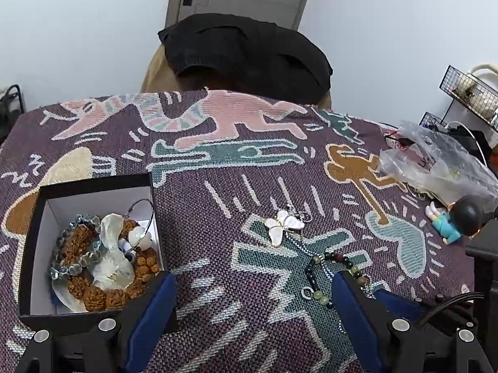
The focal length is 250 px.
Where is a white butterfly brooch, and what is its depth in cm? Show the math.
Position in the image: (287, 222)
Edges: (268, 235), (295, 216)
Size in pixels = √((295 − 268)² + (235 − 216)²) = 33 px
Physical size ≈ 3.5 cm
Distance = focal length × physical size / size in pixels = 250 × 3.5 / 33 = 26.5 cm
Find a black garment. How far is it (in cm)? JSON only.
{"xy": [269, 60], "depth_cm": 57.4}
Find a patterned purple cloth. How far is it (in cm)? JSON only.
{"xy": [260, 369], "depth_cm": 16.0}
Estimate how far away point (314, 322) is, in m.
0.196
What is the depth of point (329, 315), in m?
0.206
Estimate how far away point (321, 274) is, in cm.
23.5
